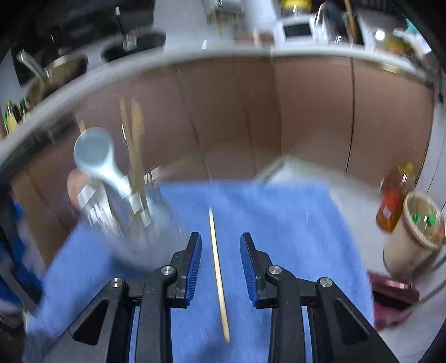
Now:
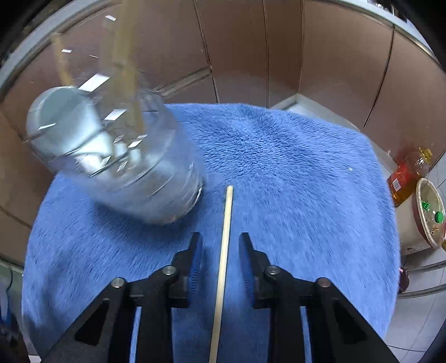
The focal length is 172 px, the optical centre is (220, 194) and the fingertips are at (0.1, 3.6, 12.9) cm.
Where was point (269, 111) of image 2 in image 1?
[241, 187]
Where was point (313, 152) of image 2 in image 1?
[275, 213]
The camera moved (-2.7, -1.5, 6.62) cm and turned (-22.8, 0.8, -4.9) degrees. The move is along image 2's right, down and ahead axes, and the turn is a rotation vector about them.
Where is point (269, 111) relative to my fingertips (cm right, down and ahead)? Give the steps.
Match in image 1: (241, 187)
Lens distortion: too large to triangulate
Depth by eye ≈ 21.1 cm
Right of the camera ≈ 6.7 cm
Down from the camera ≈ -11.4 cm
From the fingertips = (right, down, depth) - fingertips = (6.7, -11.4, 21.1) - (0.1, 3.6, 12.9) = (6.6, -15.0, 8.2) cm
Is that point where the fingertips would close? no
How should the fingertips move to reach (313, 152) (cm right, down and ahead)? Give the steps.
Match in image 1: (275, 213)
Lens distortion: too large to triangulate
Depth by eye ≈ 17.3 cm
Right of the camera ≈ 10.8 cm
Down from the camera ≈ -4.9 cm
From the fingertips = (right, down, depth) - fingertips = (10.8, -4.9, 17.3) - (0.1, 3.6, 12.9) = (10.7, -8.5, 4.4) cm
Is that point where the fingertips would close? no
